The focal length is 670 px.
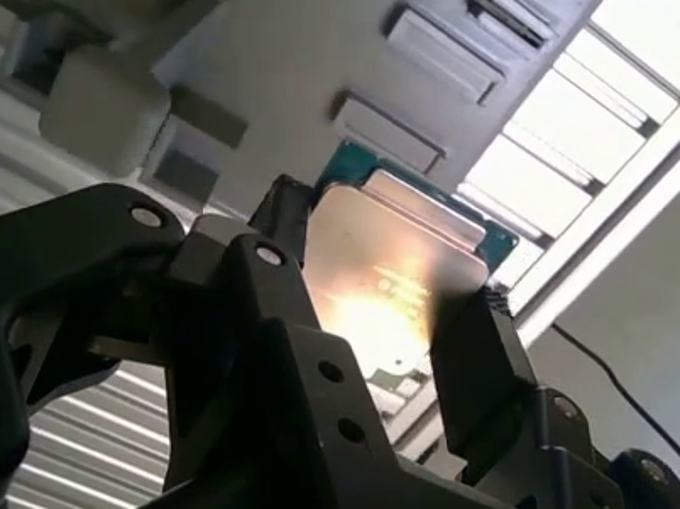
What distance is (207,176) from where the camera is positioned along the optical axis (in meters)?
0.341

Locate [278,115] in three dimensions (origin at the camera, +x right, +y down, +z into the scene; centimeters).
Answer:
(-3.0, -6.8, 33.4)

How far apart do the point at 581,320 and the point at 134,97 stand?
1.349 metres

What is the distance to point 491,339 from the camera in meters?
0.137

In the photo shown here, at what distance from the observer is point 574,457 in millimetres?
95

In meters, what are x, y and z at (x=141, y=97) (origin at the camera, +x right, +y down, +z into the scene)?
(-0.056, -0.044, 0.192)

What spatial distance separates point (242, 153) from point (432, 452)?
9.91 inches

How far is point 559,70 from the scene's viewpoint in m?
0.327

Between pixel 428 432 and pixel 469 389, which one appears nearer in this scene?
pixel 469 389

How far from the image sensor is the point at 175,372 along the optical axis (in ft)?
0.342

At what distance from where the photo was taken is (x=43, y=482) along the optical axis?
48.5 cm

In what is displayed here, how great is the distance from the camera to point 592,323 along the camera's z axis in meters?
1.404

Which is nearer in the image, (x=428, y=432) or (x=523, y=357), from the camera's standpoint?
(x=523, y=357)

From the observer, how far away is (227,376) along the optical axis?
0.094 m

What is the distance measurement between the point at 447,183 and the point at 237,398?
274mm

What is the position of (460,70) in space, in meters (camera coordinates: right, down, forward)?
(0.056, -0.085, 0.312)

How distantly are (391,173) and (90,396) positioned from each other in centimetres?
36.9

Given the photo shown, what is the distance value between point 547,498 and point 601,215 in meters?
0.304

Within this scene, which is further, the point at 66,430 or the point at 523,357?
the point at 66,430

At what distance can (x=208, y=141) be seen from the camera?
0.302m

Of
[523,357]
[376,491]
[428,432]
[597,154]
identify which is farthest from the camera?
[428,432]

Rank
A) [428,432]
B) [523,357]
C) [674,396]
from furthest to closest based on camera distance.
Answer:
[674,396]
[428,432]
[523,357]

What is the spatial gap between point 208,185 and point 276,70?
0.065 metres
